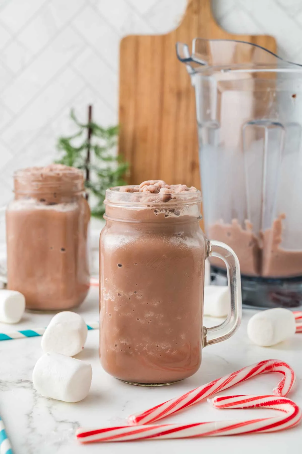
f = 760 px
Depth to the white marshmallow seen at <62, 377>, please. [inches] 19 in
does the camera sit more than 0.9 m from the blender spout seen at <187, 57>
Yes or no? no
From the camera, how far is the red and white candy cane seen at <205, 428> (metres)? 0.46 m
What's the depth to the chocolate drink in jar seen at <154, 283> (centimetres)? 50 cm
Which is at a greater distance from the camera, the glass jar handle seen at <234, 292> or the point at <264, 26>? the point at <264, 26>
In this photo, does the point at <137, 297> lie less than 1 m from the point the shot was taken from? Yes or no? yes
